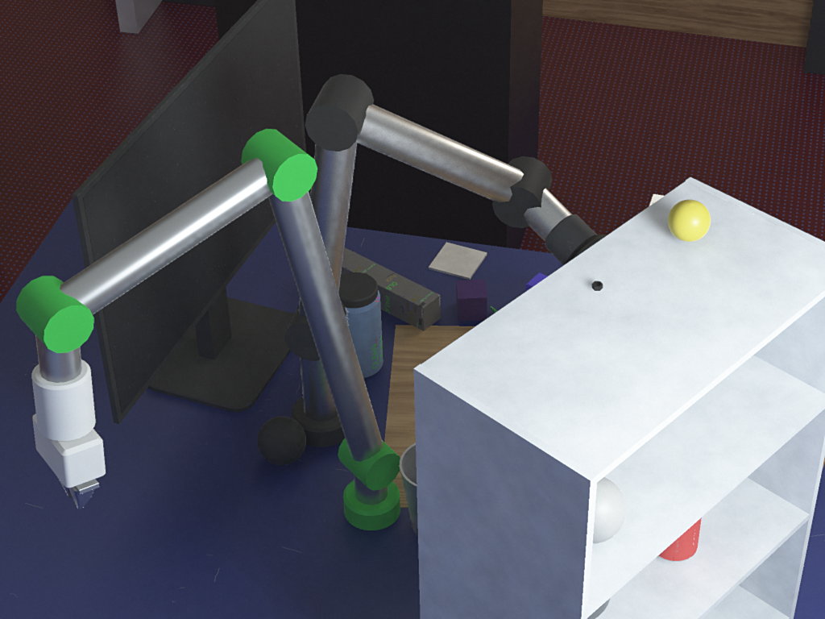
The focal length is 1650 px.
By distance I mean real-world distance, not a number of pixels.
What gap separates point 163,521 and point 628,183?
2225 mm

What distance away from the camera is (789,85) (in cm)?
444.8

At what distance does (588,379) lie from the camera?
152.3 cm

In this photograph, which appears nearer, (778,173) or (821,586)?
(821,586)

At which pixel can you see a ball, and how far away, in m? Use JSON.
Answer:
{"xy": [281, 440], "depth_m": 2.177}

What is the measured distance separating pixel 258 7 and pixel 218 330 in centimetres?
46.3

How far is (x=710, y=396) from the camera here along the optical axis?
1765 millimetres

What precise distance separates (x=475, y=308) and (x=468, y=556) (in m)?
0.839

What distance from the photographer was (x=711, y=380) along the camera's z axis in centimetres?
151.8

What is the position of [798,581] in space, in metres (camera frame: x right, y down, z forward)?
(0.457, 0.321, 1.952)

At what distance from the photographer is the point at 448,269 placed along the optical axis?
99.87 inches

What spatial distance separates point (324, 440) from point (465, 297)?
0.334m

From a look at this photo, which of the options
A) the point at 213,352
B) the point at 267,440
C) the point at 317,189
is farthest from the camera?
the point at 213,352

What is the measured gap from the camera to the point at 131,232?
2031mm

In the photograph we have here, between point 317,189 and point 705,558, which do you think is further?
point 317,189

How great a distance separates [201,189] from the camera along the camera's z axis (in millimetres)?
2188

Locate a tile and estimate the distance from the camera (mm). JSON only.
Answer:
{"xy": [458, 260], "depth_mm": 2553}

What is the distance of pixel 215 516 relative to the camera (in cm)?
215.0

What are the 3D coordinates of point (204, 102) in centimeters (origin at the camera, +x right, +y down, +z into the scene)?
(-27.0, -26.7, 213.7)
